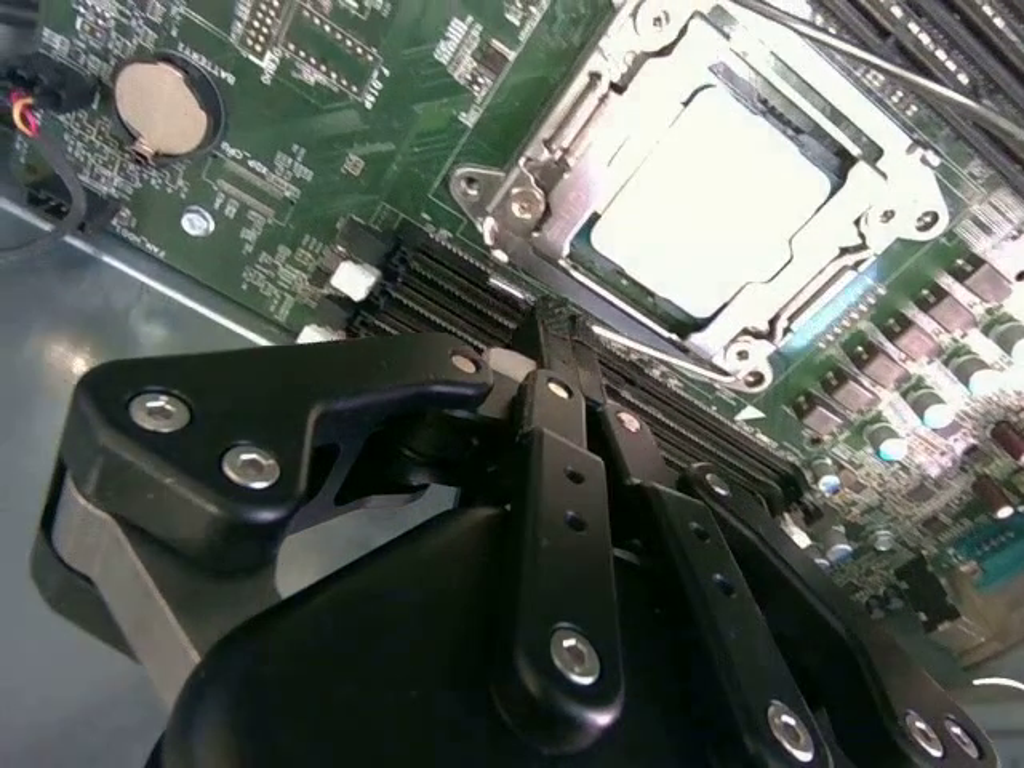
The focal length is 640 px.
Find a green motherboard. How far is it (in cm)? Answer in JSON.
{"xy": [322, 144], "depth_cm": 14.7}
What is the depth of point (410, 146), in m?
0.146
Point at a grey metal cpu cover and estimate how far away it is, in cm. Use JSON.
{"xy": [896, 160], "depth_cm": 14.2}
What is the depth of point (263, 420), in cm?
7.8
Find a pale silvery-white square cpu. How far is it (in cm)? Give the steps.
Location: (720, 192)
Edges: (651, 290), (778, 131)
Size in the image = sqrt((778 - 651)^2 + (290 - 131)^2) = 203 px
Actual size: about 4.3 cm
Distance from the camera = focal length * actual size / size in the image = 640 * 4.3 / 203 = 13.6 cm
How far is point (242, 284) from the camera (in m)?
0.168
